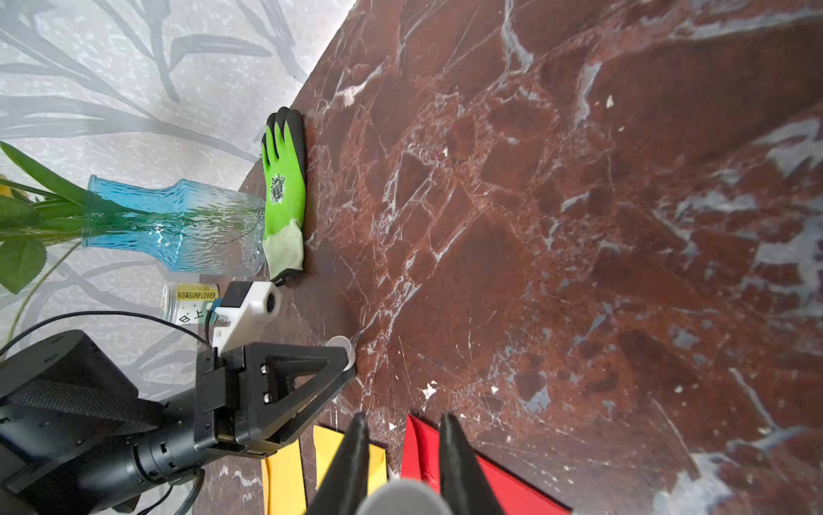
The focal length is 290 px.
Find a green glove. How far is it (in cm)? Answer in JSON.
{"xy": [284, 143], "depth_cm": 40.1}
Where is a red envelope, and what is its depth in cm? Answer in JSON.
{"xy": [424, 446], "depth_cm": 7.8}
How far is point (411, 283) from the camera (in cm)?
23.4
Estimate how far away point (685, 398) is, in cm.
12.1
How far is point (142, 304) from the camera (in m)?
0.70
